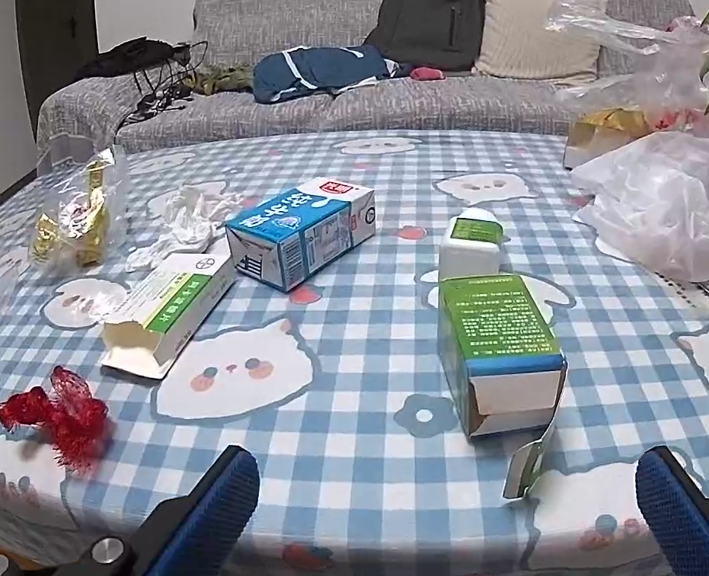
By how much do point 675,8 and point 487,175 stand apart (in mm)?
1605

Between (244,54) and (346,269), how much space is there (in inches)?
58.72

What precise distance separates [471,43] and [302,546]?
152.9 cm

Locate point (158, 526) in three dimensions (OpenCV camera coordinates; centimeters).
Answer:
(-4.1, 4.5, 7.9)

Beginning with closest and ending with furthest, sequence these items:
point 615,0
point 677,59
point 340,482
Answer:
point 340,482 < point 677,59 < point 615,0

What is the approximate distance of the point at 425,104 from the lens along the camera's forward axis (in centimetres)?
103.7

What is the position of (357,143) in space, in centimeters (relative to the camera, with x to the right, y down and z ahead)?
(-0.1, -19.8, 62.7)

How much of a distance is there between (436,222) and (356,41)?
1321 millimetres

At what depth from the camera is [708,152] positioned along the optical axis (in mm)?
371

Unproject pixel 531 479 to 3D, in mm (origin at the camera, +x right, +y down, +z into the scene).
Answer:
(76, 84, 183)

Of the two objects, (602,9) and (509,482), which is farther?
(602,9)

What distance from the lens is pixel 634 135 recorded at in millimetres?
439

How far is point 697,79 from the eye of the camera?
0.390m

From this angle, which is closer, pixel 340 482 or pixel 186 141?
pixel 340 482

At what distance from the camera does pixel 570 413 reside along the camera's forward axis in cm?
22.4

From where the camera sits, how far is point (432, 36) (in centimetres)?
135.3

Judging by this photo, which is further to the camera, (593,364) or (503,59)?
(503,59)

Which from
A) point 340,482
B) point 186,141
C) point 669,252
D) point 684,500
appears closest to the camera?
point 684,500

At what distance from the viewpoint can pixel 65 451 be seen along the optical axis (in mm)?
226

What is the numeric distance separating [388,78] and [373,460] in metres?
1.286

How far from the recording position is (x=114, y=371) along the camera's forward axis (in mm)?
286

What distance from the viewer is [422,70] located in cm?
129.2

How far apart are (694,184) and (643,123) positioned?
0.665 feet
